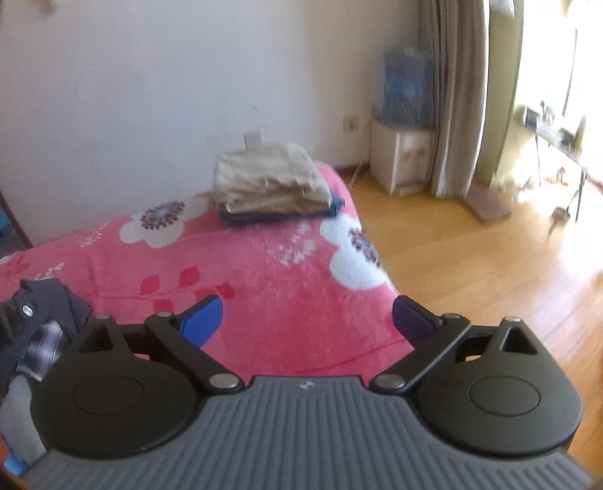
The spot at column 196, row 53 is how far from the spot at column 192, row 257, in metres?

1.03 metres

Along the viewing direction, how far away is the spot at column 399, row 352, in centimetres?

35 centimetres

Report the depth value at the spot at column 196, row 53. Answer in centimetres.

99 centimetres

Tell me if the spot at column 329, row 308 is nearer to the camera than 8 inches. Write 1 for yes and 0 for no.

0

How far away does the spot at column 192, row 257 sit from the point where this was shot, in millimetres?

508 millimetres

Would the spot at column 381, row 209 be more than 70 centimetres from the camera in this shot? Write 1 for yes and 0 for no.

1

